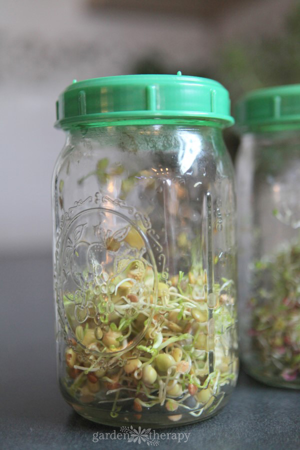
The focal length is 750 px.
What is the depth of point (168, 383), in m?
0.386
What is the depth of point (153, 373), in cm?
38.3
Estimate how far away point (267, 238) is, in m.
0.504
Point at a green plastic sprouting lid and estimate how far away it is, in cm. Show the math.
Pixel: (143, 100)
Opposite edges: (56, 102), (229, 99)
Apparent span = √((229 - 56)² + (102 - 99)²) = 173 px
True span ≈ 8.8 cm
Depth = focal length × true span / apparent span = 750 × 8.8 / 173 = 38.2 cm
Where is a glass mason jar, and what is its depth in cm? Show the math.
Pixel: (145, 250)
Opposite edges: (143, 75), (150, 425)
Apparent span = √((150 - 143)² + (425 - 75)²) = 350 px
True span ≈ 18.7 cm
Depth = focal length × true span / apparent span = 750 × 18.7 / 350 = 40.1 cm
